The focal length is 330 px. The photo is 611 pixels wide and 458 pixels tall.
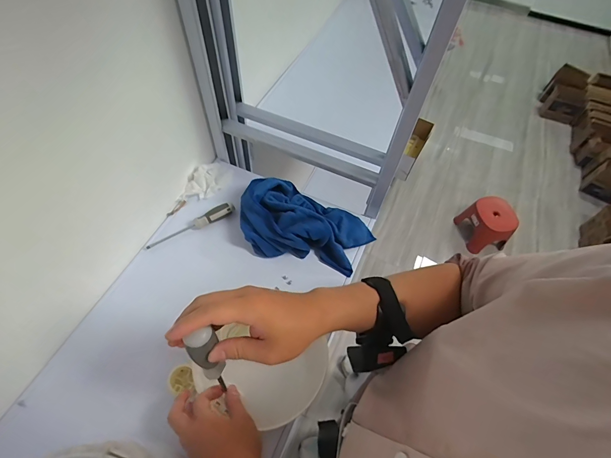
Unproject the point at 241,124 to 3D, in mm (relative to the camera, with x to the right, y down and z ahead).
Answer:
(-148, -241, 756)

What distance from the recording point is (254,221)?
25.08 inches

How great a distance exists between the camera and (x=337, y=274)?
2.150 feet

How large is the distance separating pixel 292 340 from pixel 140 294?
419mm

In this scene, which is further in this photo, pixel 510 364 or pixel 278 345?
pixel 278 345

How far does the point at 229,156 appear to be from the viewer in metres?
0.806

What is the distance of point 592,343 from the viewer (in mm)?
215

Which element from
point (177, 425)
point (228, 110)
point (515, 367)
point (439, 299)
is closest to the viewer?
point (515, 367)

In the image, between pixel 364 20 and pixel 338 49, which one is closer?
pixel 364 20

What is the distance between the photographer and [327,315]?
34.7 centimetres

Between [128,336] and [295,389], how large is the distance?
1.031ft

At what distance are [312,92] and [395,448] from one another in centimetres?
61.8

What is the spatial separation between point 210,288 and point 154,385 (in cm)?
17.9

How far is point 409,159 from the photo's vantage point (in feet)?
5.659

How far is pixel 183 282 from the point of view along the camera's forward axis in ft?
2.059

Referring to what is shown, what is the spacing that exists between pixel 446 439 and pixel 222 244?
52.2 centimetres

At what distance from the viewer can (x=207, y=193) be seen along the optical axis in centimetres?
72.9

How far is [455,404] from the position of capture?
0.245 meters

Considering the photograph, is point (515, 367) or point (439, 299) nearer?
point (515, 367)

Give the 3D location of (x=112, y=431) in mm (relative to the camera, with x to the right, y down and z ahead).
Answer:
(-286, 299, 485)

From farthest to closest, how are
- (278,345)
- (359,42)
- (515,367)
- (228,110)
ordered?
(228,110) → (359,42) → (278,345) → (515,367)

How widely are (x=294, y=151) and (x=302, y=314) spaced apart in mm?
434

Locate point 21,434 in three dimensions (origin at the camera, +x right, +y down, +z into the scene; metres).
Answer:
(-0.422, 0.304, 0.487)
